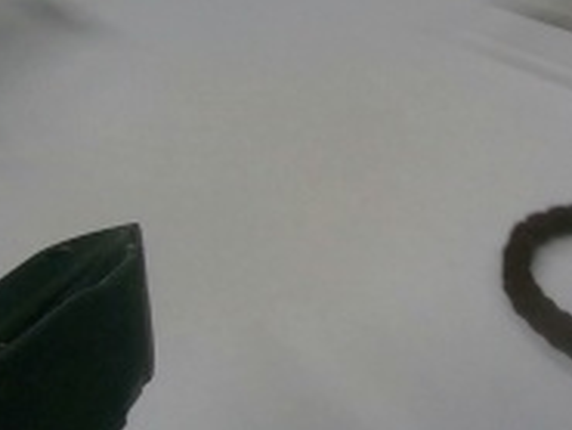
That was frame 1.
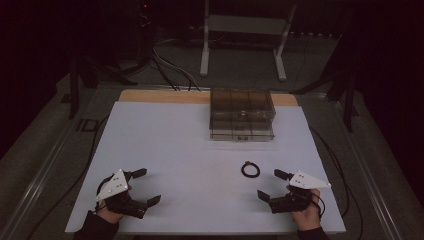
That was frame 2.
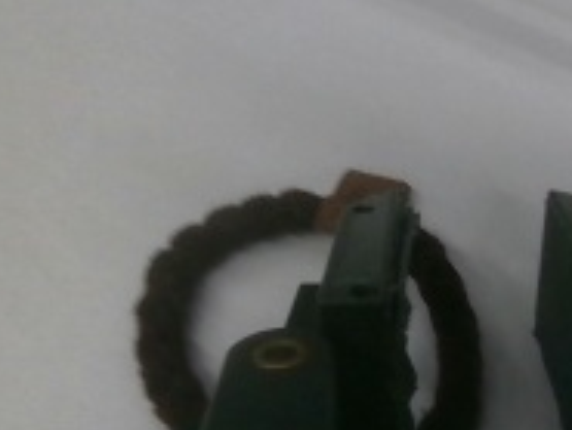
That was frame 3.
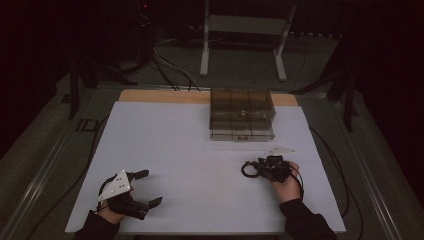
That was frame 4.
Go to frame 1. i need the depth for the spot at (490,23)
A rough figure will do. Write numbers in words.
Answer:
Twelve inches.
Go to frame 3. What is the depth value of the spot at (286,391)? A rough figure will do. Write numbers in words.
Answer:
Three inches.
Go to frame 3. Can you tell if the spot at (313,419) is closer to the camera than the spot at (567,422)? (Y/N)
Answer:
Y.
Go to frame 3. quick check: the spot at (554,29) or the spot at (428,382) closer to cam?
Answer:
The spot at (428,382).
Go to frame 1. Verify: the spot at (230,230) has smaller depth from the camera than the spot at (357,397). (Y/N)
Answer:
N.
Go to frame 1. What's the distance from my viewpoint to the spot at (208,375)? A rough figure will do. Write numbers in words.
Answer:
Eight inches.
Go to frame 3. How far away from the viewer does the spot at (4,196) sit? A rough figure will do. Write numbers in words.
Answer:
Six inches.
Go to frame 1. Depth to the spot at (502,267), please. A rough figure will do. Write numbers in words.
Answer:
Eight inches.
